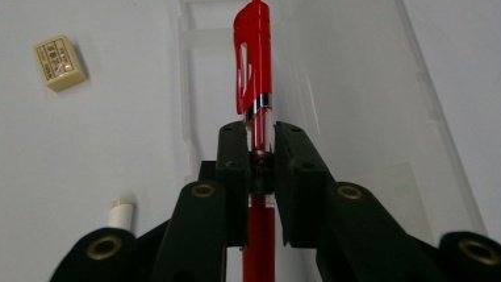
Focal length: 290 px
Q: Tell me the distance between the red pen at pixel column 251, row 23 and the small tan eraser at pixel column 55, row 56. Tell me briefly.
A: 6.1 inches
Q: What's the overall length of the small tan eraser? Tell me briefly.
A: 1.3 inches end to end.
